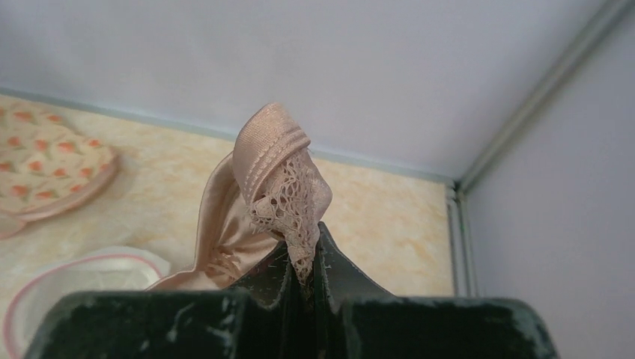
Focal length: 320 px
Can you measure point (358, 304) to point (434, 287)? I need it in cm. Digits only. 58.4
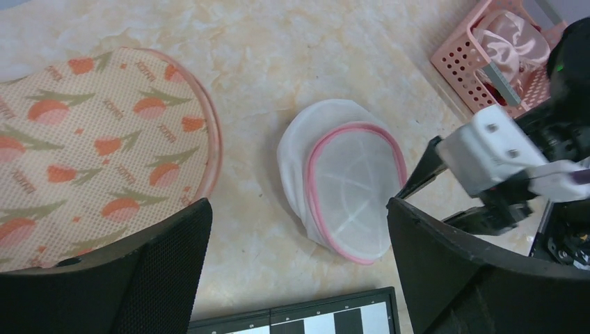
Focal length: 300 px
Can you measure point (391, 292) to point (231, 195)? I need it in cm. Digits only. 22.1
